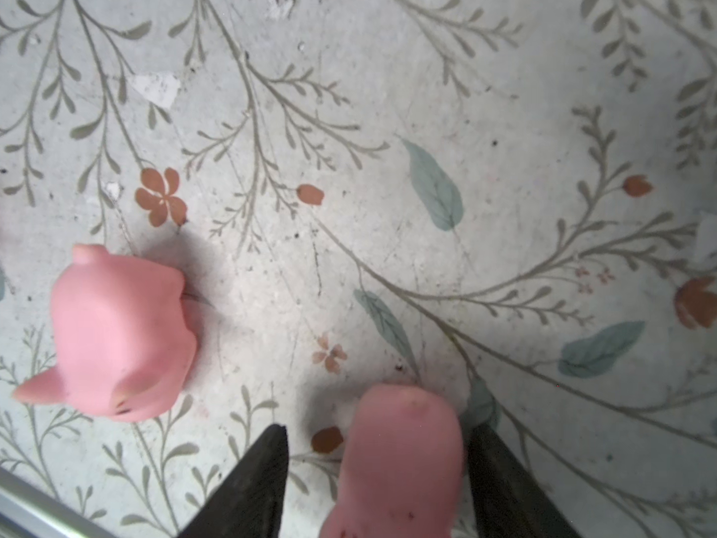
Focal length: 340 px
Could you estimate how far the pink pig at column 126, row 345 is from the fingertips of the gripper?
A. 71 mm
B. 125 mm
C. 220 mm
A. 71 mm
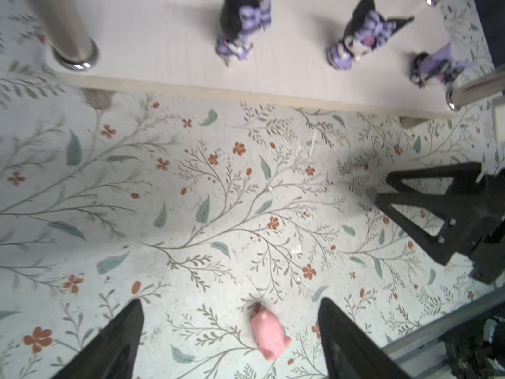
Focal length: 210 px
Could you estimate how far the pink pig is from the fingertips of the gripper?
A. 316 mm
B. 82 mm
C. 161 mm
C. 161 mm
